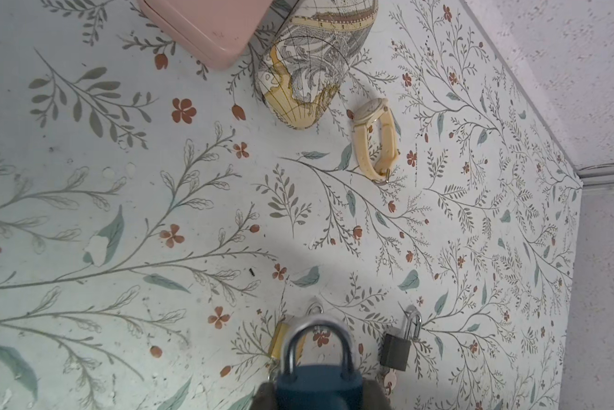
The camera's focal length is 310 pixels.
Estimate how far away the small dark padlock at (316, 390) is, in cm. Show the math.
Real span ≈ 2.4 cm
Opposite edges: (275, 390), (362, 390)
Span in pixels = 362 − 275 = 87 px
Distance from the camera = focal length × real span / span in pixels = 310 × 2.4 / 87 = 8.6 cm
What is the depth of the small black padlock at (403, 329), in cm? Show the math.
Real span ≈ 6.7 cm
Opposite edges: (388, 367), (414, 305)
Span in pixels = √((414 − 388)² + (367 − 305)²) = 67 px
Distance from the camera = focal length × real span / span in pixels = 310 × 6.7 / 67 = 31.0 cm
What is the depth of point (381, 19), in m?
0.33
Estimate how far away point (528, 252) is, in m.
0.50
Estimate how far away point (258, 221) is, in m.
0.24
